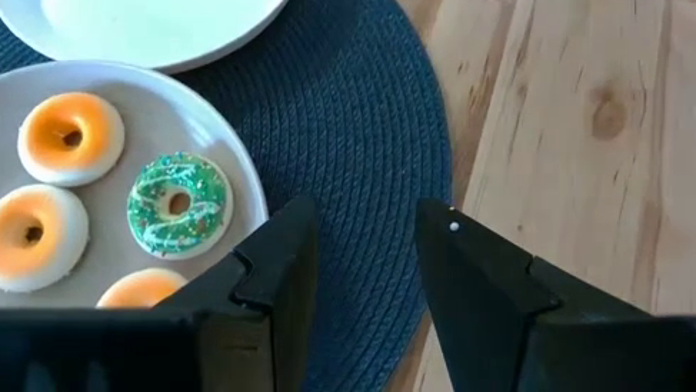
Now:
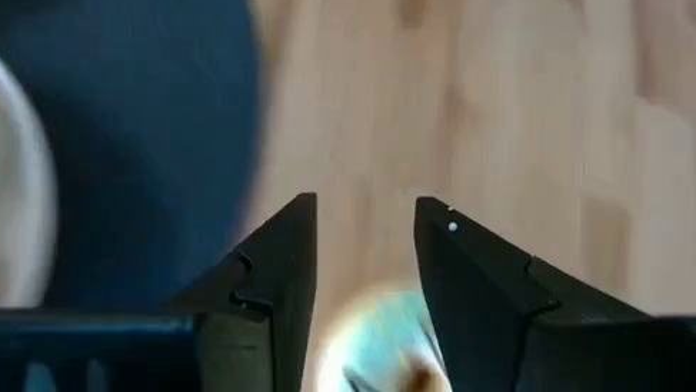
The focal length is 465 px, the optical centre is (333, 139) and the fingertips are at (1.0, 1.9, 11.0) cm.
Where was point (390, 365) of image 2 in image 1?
out of view
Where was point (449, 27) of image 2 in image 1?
[650, 139]
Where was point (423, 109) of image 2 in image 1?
[617, 224]
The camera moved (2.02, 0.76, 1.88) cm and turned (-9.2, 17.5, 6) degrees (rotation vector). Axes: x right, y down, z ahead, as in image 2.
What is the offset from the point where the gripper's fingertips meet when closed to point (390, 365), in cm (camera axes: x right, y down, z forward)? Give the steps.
Match in image 1: out of view, so can't triangulate
Depth by eye ≈ 18.9 cm
Right of the camera = (x − centre x) × depth ÷ focal length = (390 − 333) × 18.9 ÷ 465 = 2.3 cm
Down from the camera = (y − centre y) × depth ÷ focal length = (365 − 139) × 18.9 ÷ 465 = 9.2 cm
From the fingertips = (right, down, depth) − fingertips = (2.3, 9.2, 18.9) − (1.0, 1.9, 11.0) = (1.3, 7.3, 7.9) cm
Between the fingers? no
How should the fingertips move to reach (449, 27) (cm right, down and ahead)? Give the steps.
Match in image 1: (650, 139)
Lens distortion: small, but the shift is too small to rely on once the turn is undone
Depth by eye ≈ 26.9 cm
Right of the camera = (x − centre x) × depth ÷ focal length = (449 − 333) × 26.9 ÷ 465 = 6.7 cm
Down from the camera = (y − centre y) × depth ÷ focal length = (27 − 139) × 26.9 ÷ 465 = -6.5 cm
From the fingertips = (right, down, depth) − fingertips = (6.7, -6.5, 26.9) − (1.0, 1.9, 11.0) = (5.7, -8.4, 15.9) cm
Between the fingers? no
